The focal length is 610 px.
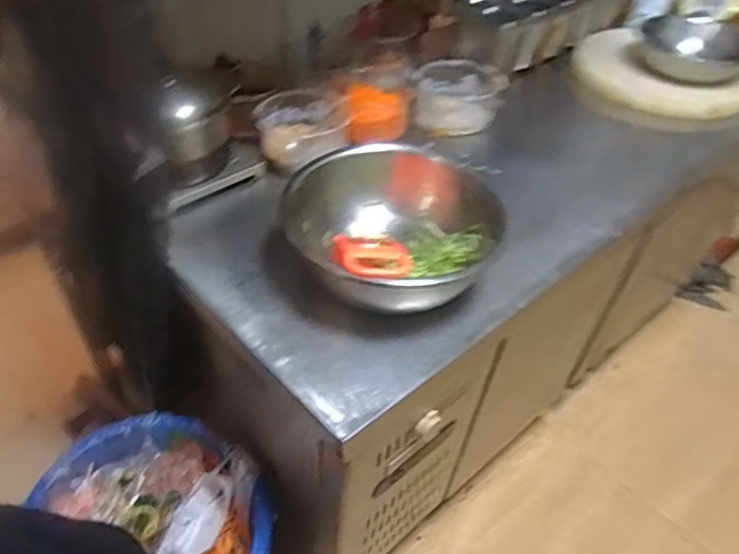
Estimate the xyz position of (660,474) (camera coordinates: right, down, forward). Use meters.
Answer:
(0.748, 0.514, 1.686)

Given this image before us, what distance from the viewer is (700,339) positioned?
6.600ft

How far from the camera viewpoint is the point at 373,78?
4.492ft

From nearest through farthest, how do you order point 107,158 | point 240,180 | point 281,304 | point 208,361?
point 107,158
point 281,304
point 240,180
point 208,361

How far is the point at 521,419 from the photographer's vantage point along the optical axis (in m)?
1.52

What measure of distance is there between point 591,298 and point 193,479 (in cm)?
90.4

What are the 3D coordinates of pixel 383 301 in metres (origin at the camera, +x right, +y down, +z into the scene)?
(0.017, 0.035, 0.876)

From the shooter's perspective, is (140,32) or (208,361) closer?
(140,32)

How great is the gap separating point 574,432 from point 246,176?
1151mm

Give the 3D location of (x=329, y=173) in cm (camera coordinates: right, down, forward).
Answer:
(-6.8, -16.7, 97.8)

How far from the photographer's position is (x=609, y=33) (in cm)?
165.4

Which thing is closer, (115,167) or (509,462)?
(115,167)

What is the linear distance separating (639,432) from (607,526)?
313mm

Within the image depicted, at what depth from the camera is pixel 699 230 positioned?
1790 millimetres

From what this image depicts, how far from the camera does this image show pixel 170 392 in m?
1.34

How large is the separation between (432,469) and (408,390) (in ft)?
1.21

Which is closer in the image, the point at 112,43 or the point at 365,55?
the point at 112,43

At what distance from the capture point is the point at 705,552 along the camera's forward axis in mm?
1541

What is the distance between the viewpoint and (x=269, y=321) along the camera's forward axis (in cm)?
89.2

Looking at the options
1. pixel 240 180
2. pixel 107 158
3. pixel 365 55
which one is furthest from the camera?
pixel 365 55

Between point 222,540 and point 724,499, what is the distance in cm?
128.8

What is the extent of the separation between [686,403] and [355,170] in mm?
1357

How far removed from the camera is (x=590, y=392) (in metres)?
1.81
